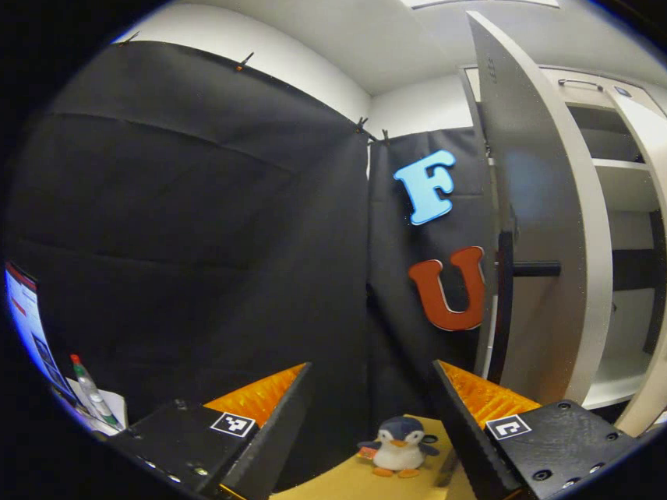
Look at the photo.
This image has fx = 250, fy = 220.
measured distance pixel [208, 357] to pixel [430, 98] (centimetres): 224.7
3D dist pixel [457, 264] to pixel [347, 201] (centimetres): 57.8
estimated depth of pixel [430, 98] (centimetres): 155.7
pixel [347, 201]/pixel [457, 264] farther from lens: pixel [347, 201]
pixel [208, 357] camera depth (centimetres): 60.3
